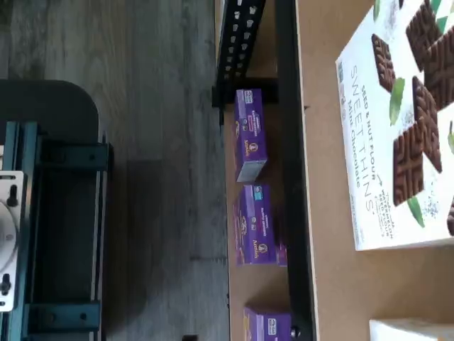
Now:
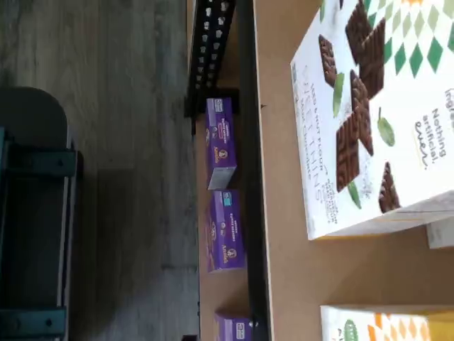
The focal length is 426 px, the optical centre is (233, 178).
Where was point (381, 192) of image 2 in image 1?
[451, 213]
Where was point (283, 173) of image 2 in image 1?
[328, 179]
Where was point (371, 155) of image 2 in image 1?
[439, 171]
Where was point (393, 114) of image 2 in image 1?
out of view
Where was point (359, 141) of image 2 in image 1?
[423, 154]
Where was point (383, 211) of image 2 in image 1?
[452, 233]
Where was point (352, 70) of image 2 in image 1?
[415, 76]
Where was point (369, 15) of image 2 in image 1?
[437, 18]
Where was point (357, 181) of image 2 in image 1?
[420, 197]
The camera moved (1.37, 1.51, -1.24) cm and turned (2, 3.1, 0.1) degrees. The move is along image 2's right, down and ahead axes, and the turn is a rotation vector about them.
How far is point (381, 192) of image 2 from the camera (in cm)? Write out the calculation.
Match in image 1: (451, 213)
Lens distortion: small
Without the rotation = (451, 213) rotated by (-2, -3.1, -0.1) degrees = (423, 227)
Disparity in x = 423 - 381 = 42 px
Pixels from centre = 423 - 233 = 190 px
Depth = (focal length × move right - pixels from centre × move ahead) / disparity = (426 × 1.37 - 190 × (-1.24)) / 42 = (583.62 - (-235.6)) / 42 = 819.22 / 42 = 19.5 cm
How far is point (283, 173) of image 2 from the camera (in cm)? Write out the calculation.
Match in image 1: (328, 179)
Lens distortion: small
Without the rotation = (328, 179) rotated by (-2, -3.1, -0.1) degrees = (304, 194)
Disparity in x = 304 - 283 = 21 px
Pixels from centre = 304 - 233 = 71 px
Depth = (focal length × move right - pixels from centre × move ahead) / disparity = (426 × 1.37 - 71 × (-1.24)) / 21 = (583.62 - (-88.04)) / 21 = 671.66 / 21 = 32.0 cm
